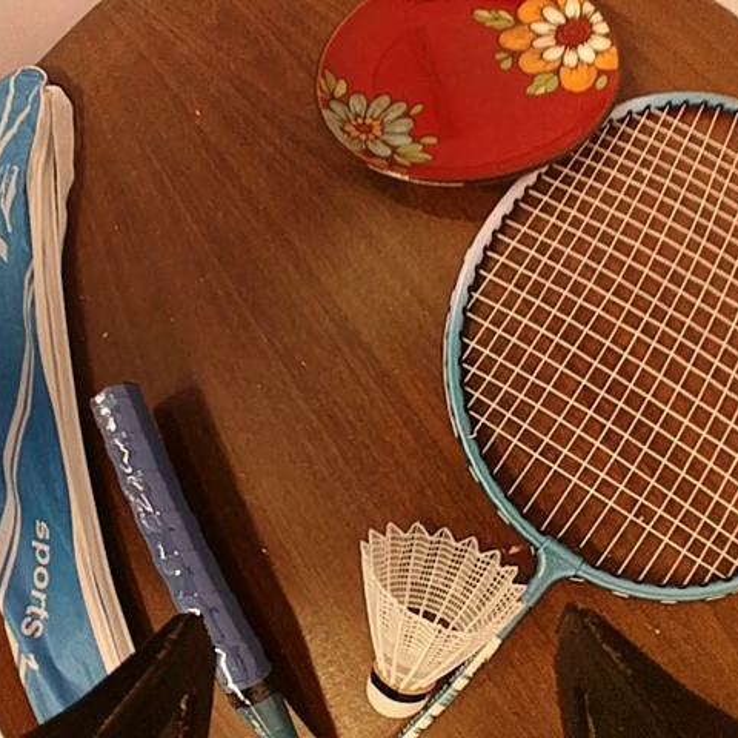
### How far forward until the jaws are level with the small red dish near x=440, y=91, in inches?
approx. 8.4 in

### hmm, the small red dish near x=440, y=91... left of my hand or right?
right

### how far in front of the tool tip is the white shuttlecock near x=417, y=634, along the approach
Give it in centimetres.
approx. 5.8 cm

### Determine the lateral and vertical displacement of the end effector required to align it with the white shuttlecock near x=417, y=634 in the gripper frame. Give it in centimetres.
right: 1.4 cm / down: 7.3 cm

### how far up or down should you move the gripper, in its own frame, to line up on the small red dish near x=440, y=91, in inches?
up: 4.7 in

